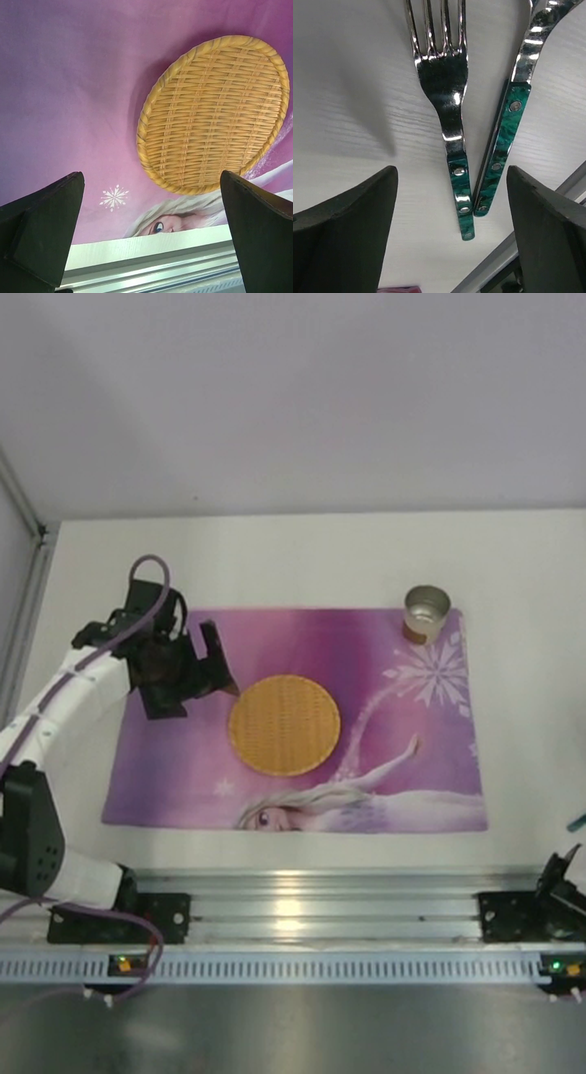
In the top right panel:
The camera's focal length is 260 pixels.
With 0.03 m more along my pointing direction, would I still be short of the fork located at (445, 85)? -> no
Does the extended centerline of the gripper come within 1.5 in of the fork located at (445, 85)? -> no
